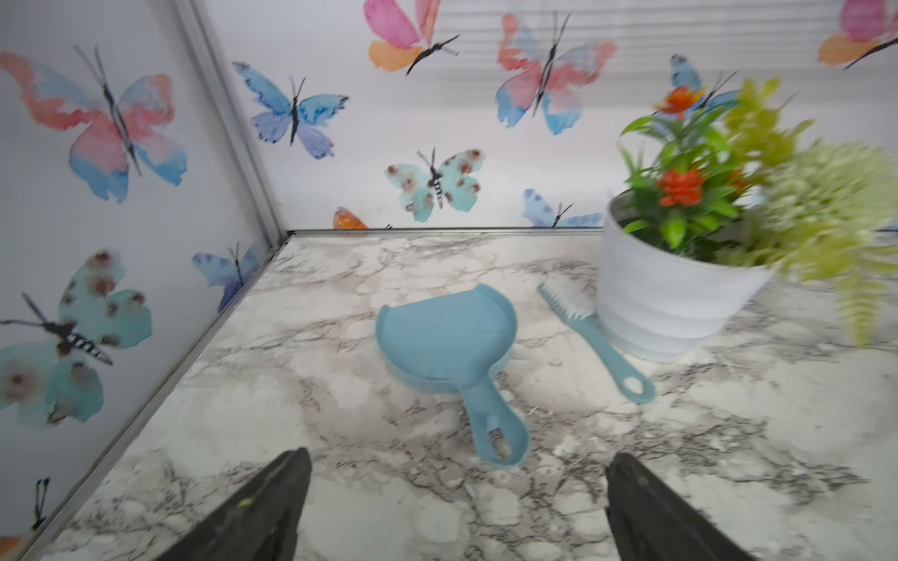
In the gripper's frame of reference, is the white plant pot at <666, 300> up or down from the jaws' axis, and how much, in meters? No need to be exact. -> Move the gripper 0.03 meters down.
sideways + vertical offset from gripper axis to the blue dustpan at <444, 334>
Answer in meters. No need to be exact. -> It's 0.01 meters left and 0.09 meters down in the gripper's frame.
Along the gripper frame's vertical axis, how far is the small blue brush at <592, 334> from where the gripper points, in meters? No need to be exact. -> Move the gripper 0.10 meters down.
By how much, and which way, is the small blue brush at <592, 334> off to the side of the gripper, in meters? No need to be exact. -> 0.14 meters right.
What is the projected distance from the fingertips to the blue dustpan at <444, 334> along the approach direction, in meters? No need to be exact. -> Looks like 0.20 meters.
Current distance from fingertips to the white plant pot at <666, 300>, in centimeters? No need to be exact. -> Looks like 21 centimeters.
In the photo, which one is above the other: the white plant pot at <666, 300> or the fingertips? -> In the photo, the white plant pot at <666, 300> is above the fingertips.
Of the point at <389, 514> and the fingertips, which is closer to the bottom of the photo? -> The point at <389, 514> is closer to the bottom edge than the fingertips.
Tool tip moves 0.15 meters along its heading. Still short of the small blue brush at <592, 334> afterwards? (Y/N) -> Y
